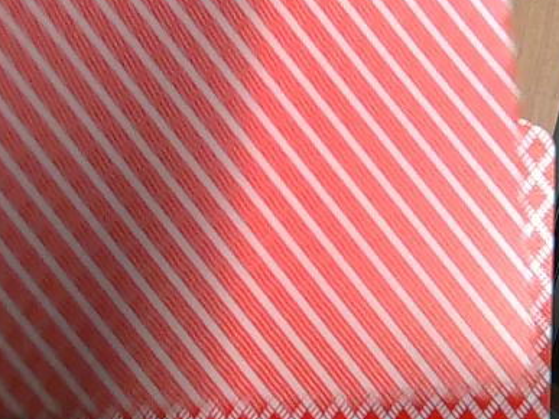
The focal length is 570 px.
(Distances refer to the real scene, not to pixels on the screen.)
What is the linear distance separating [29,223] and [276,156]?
0.03 m

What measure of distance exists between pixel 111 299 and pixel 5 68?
2.9cm

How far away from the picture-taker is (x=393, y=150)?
2.65 inches

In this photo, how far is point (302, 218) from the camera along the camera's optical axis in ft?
0.22

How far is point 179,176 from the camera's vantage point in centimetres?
6.8

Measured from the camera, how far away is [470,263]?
0.07 metres

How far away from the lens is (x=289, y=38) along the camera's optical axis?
65mm

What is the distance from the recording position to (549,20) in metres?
0.26

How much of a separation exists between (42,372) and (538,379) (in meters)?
0.06

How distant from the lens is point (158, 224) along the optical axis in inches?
2.68

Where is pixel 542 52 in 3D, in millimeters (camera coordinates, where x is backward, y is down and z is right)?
(-258, -73, 123)

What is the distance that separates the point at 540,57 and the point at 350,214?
233mm

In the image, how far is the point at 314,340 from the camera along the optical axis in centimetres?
6.8

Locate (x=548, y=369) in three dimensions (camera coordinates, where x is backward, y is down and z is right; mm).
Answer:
(-68, 19, 33)

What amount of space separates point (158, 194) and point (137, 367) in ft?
0.07

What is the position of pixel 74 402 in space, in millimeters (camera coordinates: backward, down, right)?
(-68, 23, -24)

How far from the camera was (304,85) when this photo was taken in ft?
0.22

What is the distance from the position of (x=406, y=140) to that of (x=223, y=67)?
0.02 meters
